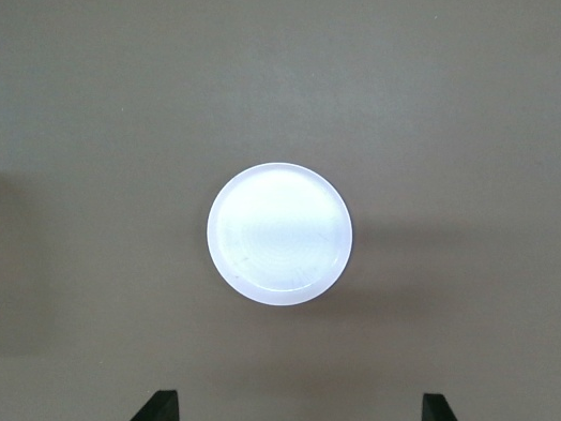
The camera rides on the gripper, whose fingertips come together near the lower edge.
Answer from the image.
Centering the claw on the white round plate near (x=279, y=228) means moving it 52 mm to the left and 47 mm up.
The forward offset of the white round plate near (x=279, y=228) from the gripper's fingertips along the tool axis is 383 mm.
